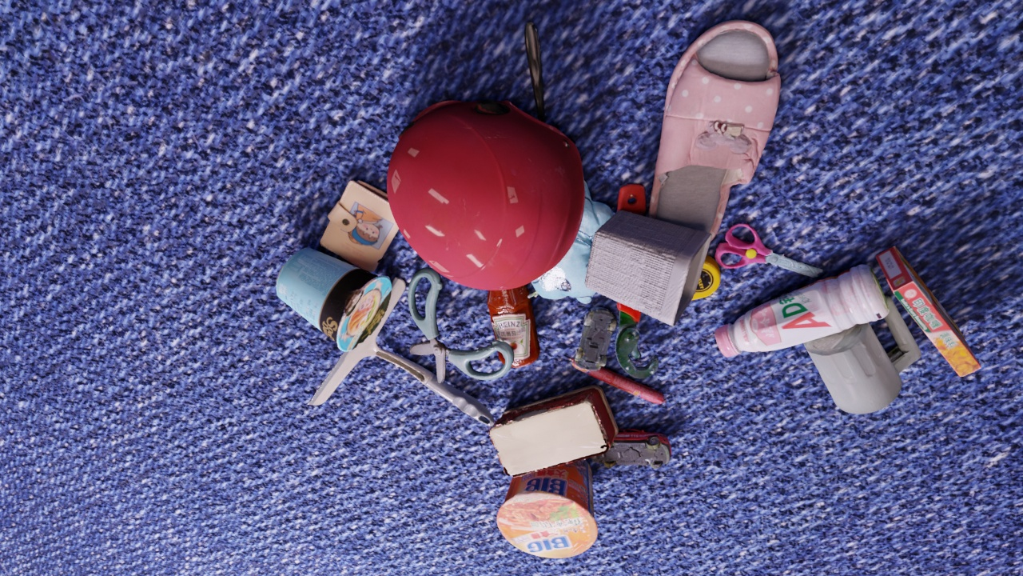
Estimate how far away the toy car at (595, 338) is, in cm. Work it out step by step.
Opposite edges: (604, 308), (588, 369)
Physical span parallel to the image plane ≈ 8.5 cm
Apparent span = √((604 - 588)² + (369 - 308)²) = 63 px
Focal length ≈ 730 px
Distance from the camera = focal length × physical span / apparent span = 730 × 8.5 / 63 = 98.5 cm
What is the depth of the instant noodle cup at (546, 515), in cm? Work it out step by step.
Opposite edges: (496, 521), (596, 522)
Physical span parallel to the image plane ≈ 15.3 cm
Apparent span = √((596 - 496)² + (522 - 521)²) = 100 px
Distance from the camera = focal length × physical span / apparent span = 730 × 15.3 / 100 = 111.7 cm
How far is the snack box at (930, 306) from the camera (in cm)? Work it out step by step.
Opposite edges: (880, 252), (973, 372)
Physical span parallel to the image plane ≈ 17.7 cm
Apparent span = √((973 - 880)² + (372 - 252)²) = 152 px
Distance from the camera = focal length × physical span / apparent span = 730 × 17.7 / 152 = 85.0 cm
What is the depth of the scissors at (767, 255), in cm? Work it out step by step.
Opposite edges: (715, 259), (822, 270)
Physical span parallel to the image plane ≈ 13.1 cm
Apparent span = √((822 - 715)² + (270 - 259)²) = 108 px
Distance from the camera = focal length × physical span / apparent span = 730 × 13.1 / 108 = 88.5 cm
